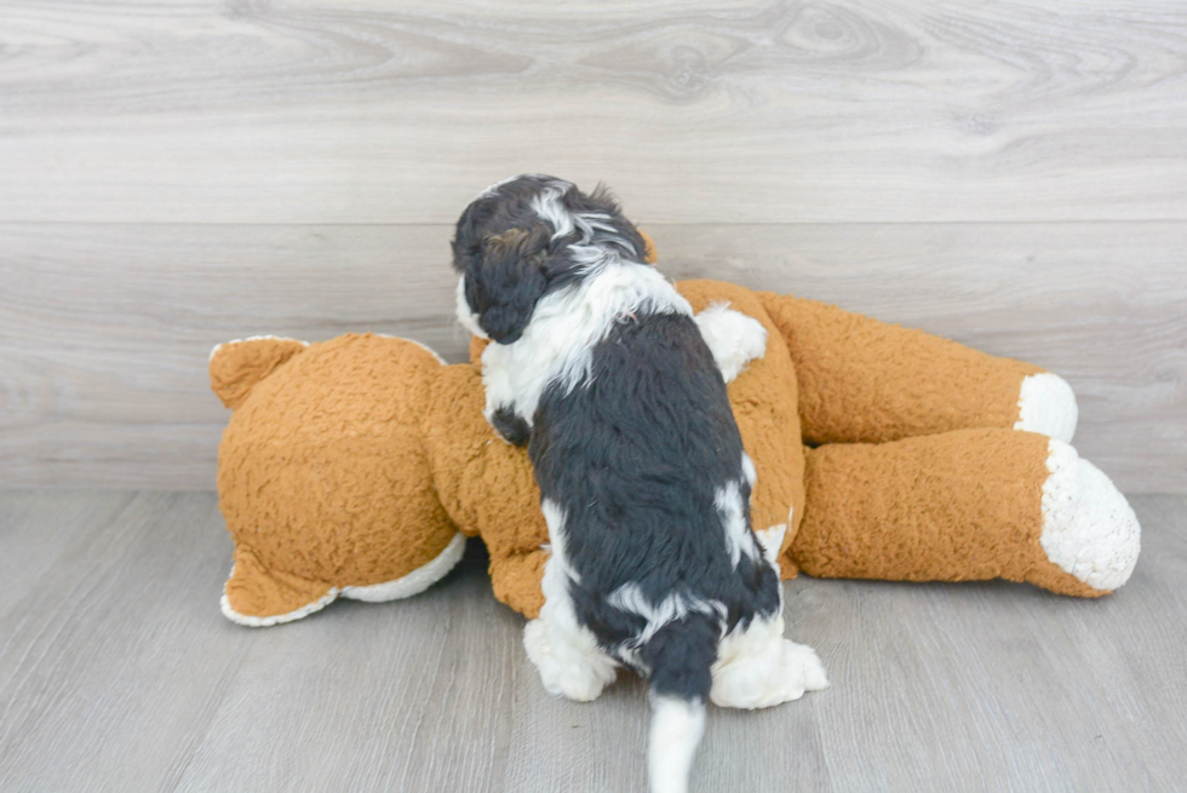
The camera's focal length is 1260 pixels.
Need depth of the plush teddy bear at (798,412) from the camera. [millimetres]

Roughly 829 mm from the viewpoint.

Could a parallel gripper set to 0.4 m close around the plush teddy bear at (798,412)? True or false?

True.

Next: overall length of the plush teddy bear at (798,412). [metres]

0.540 m or so.

